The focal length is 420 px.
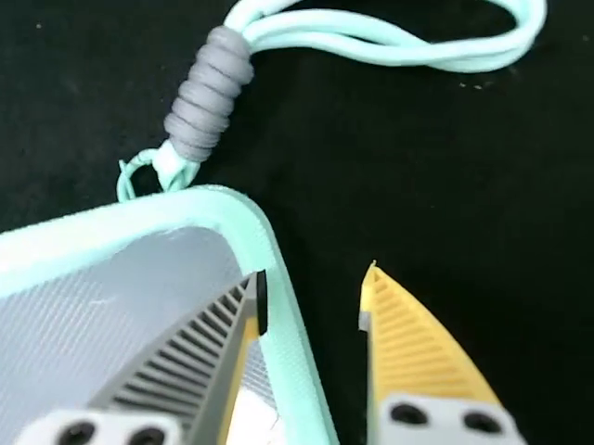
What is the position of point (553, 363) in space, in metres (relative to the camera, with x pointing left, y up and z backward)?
(-0.087, -0.048, -0.137)

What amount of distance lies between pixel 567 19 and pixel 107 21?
0.148 meters

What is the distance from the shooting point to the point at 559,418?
0.138m

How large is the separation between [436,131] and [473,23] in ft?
0.116

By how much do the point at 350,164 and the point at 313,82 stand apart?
2.9 cm

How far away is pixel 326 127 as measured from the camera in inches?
5.40

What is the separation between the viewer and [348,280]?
0.139 m

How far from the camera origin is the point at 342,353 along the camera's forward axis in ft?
0.461

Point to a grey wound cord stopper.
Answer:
(209, 94)

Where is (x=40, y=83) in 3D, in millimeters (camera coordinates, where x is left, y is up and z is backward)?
(83, 45, -142)

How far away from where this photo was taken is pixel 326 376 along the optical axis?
14.1cm

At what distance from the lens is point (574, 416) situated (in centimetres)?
13.7

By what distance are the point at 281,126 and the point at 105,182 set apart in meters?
0.062

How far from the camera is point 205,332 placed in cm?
10.3

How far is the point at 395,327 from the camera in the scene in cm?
11.2
